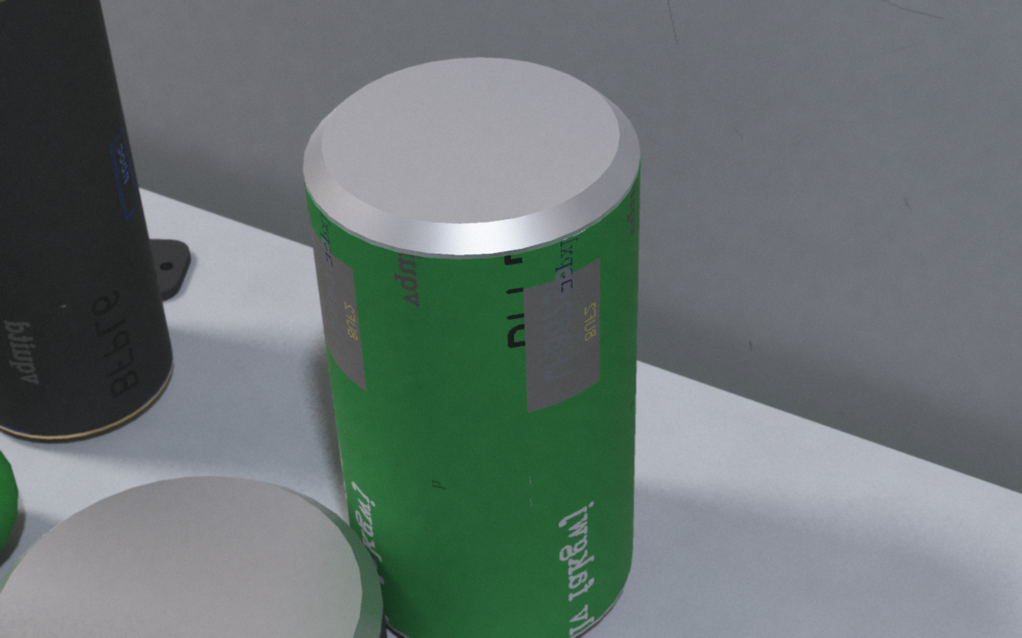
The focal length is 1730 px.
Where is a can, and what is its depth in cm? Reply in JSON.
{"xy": [482, 341], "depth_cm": 32.7}
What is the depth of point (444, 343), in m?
0.327
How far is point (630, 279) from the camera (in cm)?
34.4
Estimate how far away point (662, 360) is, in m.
0.489
